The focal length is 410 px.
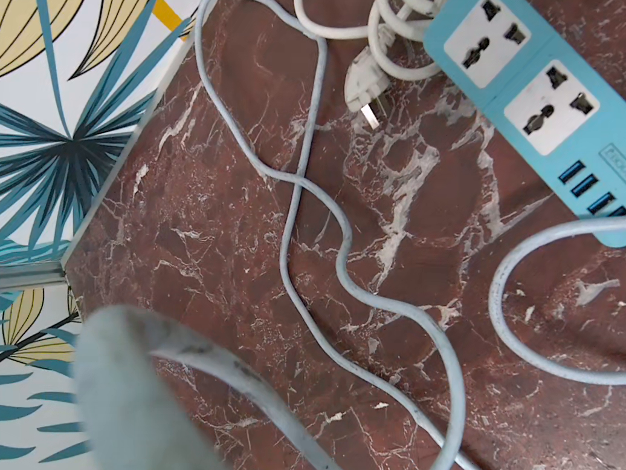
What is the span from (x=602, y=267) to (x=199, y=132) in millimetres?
402

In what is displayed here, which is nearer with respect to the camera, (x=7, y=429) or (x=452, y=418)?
(x=452, y=418)

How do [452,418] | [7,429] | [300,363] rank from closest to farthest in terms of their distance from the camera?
[452,418]
[300,363]
[7,429]

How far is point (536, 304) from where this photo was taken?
0.882ft

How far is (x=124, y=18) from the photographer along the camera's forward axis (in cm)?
45.8

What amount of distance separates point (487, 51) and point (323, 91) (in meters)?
0.162

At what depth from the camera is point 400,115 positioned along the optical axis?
0.325m

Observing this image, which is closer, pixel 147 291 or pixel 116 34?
pixel 116 34

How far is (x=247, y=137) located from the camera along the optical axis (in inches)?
16.83

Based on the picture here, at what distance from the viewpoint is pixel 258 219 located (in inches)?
16.66

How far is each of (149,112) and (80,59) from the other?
0.090 metres

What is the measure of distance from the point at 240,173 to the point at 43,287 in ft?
1.806

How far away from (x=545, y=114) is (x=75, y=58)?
47.1 cm

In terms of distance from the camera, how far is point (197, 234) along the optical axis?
1.588 feet

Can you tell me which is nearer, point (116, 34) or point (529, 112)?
point (529, 112)

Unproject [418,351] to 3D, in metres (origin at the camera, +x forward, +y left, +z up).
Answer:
(0.321, -0.086, -0.089)

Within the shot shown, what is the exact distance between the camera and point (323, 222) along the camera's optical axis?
373mm

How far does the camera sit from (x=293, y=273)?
0.398m

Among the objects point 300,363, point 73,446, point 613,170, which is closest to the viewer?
point 613,170

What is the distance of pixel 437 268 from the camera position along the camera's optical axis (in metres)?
0.310

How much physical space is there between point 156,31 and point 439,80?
13.50 inches

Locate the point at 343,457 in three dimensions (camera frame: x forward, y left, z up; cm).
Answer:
(36.8, -2.9, -19.7)

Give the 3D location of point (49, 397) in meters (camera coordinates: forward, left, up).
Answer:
(0.665, 0.439, -0.255)
